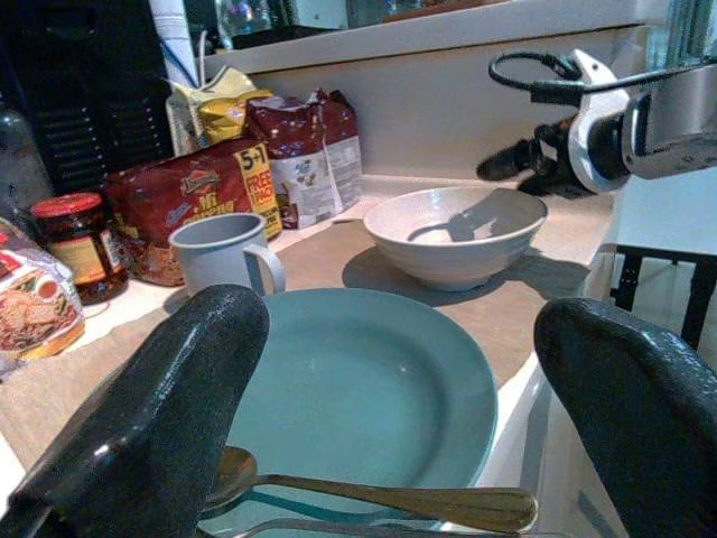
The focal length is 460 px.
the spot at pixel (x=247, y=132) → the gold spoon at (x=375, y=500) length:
49.9 cm.
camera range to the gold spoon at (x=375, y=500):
19.2 cm.
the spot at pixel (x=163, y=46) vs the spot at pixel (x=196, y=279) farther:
The spot at pixel (x=163, y=46).
